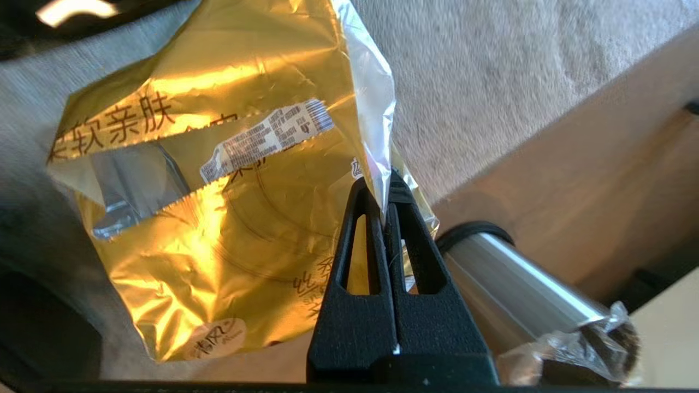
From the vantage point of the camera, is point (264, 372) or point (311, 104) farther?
point (264, 372)

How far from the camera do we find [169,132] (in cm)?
11.0

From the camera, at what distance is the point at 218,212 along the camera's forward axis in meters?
0.131

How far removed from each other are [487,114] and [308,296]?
606mm

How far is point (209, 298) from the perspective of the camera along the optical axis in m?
0.138

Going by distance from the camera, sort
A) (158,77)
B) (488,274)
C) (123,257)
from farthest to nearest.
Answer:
(488,274), (123,257), (158,77)

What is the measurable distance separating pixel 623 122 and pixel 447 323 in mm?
887

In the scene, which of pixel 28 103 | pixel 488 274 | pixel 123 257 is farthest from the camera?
pixel 488 274

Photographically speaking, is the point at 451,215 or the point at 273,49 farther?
the point at 451,215

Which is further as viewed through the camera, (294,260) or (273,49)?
(294,260)

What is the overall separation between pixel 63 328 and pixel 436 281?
590 millimetres

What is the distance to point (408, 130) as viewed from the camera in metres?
0.630

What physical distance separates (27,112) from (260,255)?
0.559 metres

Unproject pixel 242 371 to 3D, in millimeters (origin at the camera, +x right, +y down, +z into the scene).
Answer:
(-227, 355, 725)

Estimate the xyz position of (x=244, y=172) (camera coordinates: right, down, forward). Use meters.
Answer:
(-0.039, -0.010, 0.128)

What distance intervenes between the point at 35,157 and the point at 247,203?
1.853 ft

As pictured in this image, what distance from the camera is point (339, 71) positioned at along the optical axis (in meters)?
0.113

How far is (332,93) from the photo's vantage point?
0.116m

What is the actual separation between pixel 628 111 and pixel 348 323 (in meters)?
0.904

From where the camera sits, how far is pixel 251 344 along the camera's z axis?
0.494 ft

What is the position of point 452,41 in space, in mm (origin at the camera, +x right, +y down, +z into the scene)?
(171, -269, 599)

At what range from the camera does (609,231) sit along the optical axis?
84.6 centimetres

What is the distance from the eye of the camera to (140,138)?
11.1 cm
